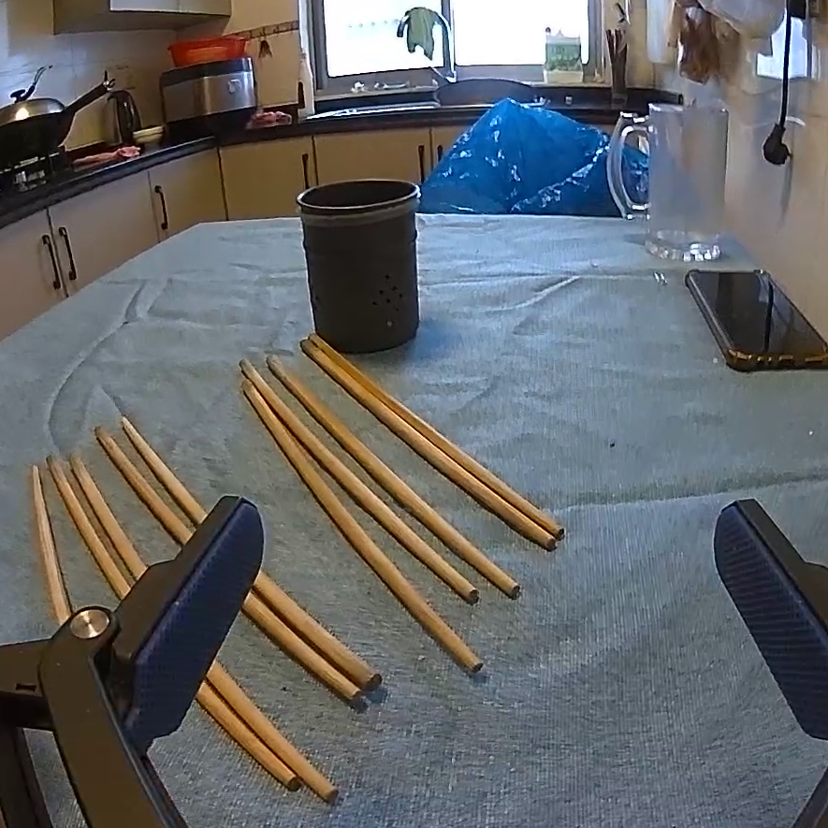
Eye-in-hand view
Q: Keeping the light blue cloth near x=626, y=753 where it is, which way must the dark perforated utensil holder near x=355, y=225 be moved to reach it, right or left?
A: right
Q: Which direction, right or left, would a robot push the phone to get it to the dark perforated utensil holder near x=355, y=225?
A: left
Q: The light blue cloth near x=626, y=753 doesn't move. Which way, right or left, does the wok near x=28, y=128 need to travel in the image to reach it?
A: right
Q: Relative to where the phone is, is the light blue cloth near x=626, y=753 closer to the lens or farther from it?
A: closer
